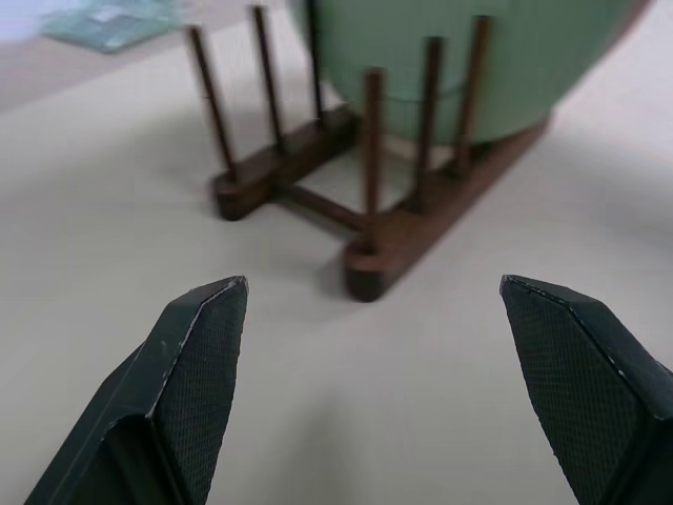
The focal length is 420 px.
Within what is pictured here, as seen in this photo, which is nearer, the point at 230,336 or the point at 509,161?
the point at 230,336

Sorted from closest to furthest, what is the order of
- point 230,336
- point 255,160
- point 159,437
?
point 159,437
point 230,336
point 255,160

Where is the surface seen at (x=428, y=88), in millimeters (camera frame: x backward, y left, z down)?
(-168, -37, -67)

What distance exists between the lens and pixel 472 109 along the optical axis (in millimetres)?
196

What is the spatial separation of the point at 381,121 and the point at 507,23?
77 mm

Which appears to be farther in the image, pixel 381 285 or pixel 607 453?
pixel 381 285

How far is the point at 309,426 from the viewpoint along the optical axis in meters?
0.14

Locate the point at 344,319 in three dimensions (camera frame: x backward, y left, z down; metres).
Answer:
(-0.184, -0.003, 0.029)

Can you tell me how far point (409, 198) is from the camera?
7.99 inches

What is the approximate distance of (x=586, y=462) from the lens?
69 mm

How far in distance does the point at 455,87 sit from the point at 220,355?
17.4 cm

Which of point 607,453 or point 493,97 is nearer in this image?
point 607,453

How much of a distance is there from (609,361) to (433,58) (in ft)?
0.44

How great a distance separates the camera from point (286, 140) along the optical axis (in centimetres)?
26.2

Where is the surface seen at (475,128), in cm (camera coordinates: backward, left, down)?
(-21.9, -7.4, -6.6)

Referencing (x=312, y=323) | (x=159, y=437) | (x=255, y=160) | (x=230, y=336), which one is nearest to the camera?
(x=159, y=437)

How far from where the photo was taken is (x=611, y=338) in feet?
0.22

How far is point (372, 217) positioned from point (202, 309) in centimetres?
10.6

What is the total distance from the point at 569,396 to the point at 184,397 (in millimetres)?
67

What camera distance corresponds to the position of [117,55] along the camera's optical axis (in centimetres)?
46.9

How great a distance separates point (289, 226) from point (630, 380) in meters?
0.19

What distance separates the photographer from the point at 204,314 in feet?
0.25

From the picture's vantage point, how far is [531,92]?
19.5 centimetres
